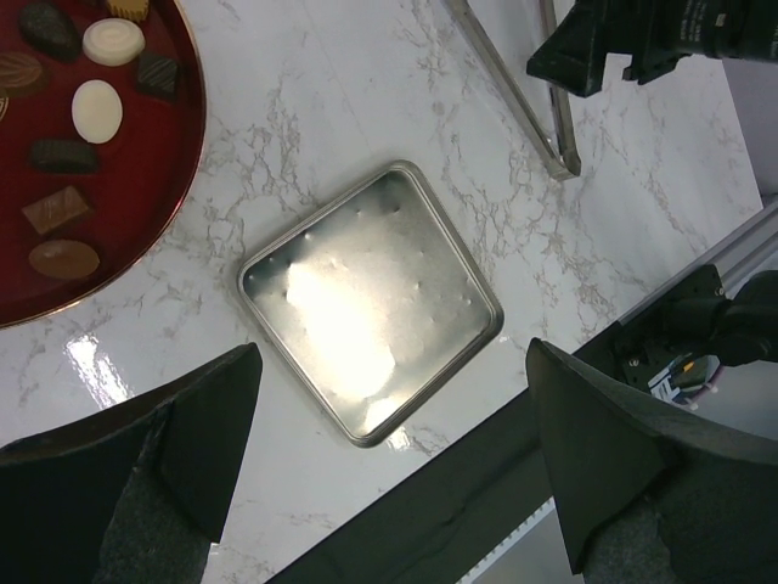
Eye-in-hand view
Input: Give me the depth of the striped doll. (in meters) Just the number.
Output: no striped doll in view
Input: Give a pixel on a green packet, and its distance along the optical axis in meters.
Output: no green packet in view
